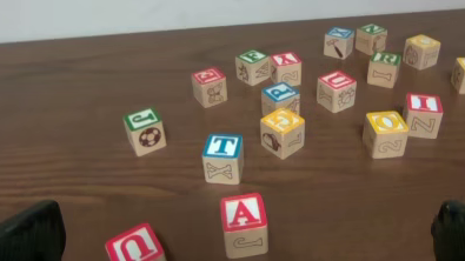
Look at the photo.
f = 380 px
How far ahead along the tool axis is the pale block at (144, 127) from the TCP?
Approx. 0.23 m

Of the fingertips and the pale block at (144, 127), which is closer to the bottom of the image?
The fingertips

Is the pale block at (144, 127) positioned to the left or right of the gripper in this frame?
Left

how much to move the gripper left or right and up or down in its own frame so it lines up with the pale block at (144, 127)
0.09 m to the left / 0.11 m down

